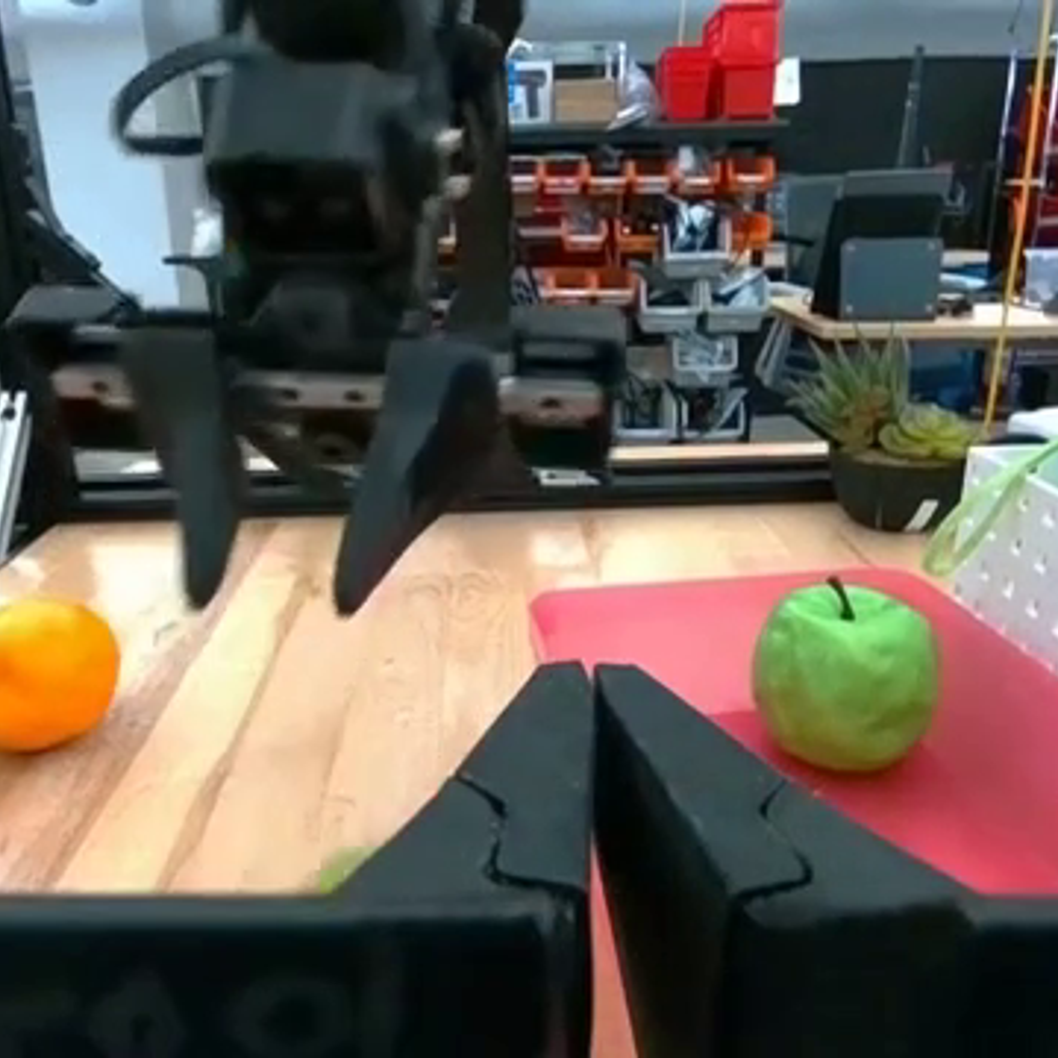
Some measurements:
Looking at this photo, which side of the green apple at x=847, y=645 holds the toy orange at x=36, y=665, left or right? Left.
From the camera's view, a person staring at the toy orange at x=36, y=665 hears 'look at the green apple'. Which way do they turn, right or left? Right.
